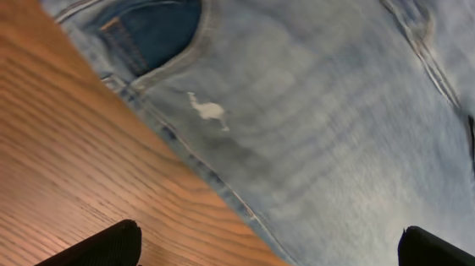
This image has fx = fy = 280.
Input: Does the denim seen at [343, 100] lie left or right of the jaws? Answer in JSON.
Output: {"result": "right"}
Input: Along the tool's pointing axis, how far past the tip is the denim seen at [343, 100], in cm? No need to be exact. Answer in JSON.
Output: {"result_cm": 16}
